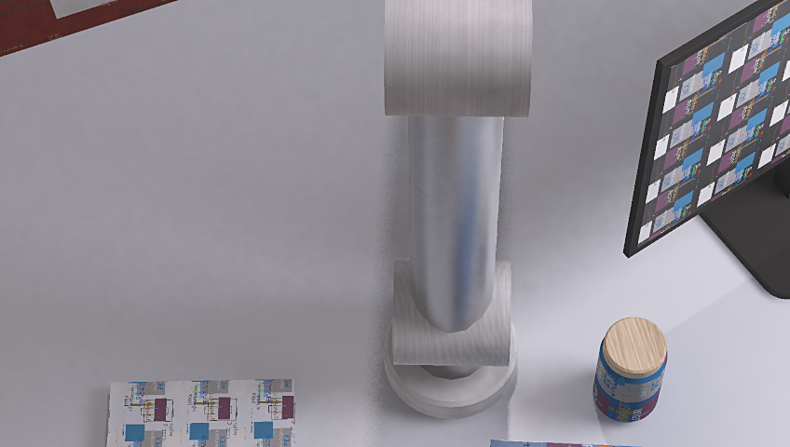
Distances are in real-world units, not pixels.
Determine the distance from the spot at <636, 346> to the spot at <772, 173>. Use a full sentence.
distance from the spot at <636, 346> to the spot at <772, 173> is roughly 0.31m
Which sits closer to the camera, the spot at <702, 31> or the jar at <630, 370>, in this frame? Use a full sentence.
In this photo, of the spot at <702, 31> and the jar at <630, 370>, the one closer to the camera is the jar at <630, 370>.
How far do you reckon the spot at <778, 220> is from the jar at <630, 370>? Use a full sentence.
A straight line from the spot at <778, 220> to the jar at <630, 370> would be 0.29m long.
